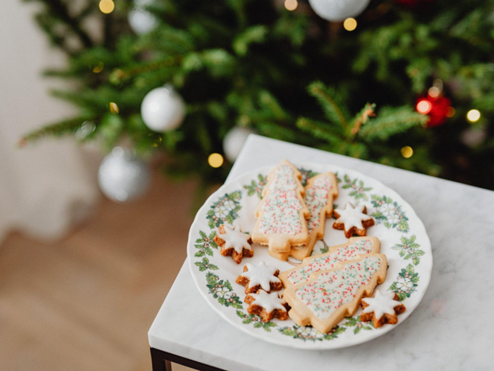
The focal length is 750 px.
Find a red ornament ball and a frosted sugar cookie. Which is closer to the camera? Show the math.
Red ornament ball: pixel (433, 109), depth: about 89.6 cm
Frosted sugar cookie: pixel (335, 292), depth: about 59.5 cm
Comparison: 59.5 < 89.6
Closer to the camera: frosted sugar cookie
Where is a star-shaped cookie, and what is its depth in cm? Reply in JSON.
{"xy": [381, 308], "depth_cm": 58.1}
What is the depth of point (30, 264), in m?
1.27
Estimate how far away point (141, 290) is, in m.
1.22
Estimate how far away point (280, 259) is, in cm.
63.4
